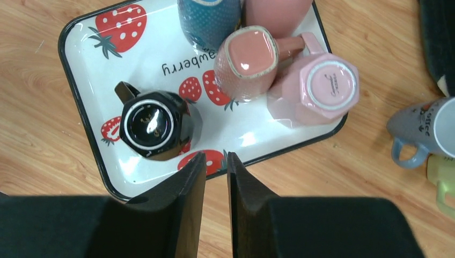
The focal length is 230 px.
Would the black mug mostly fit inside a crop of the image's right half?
No
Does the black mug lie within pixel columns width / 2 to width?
No
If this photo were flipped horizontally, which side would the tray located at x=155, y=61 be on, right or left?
Right
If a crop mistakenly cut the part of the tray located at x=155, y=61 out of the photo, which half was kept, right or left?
Right
